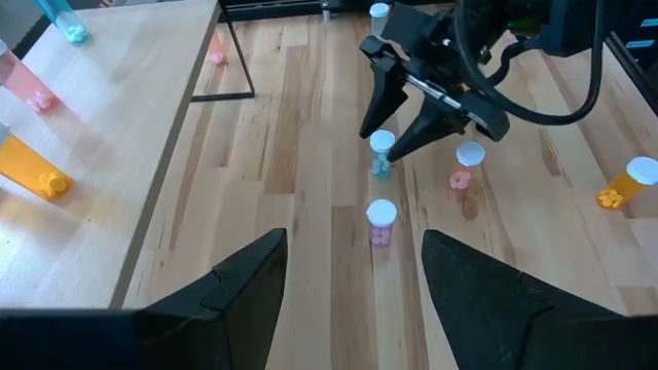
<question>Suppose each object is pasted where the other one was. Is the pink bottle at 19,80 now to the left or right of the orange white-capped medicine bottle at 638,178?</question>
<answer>Right.</answer>
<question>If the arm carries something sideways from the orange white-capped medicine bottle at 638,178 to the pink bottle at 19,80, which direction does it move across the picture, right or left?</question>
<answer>Left.</answer>
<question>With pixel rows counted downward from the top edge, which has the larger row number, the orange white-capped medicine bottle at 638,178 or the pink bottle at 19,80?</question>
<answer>The orange white-capped medicine bottle.</answer>
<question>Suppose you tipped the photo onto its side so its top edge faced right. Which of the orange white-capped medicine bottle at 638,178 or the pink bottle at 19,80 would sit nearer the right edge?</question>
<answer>The pink bottle.</answer>
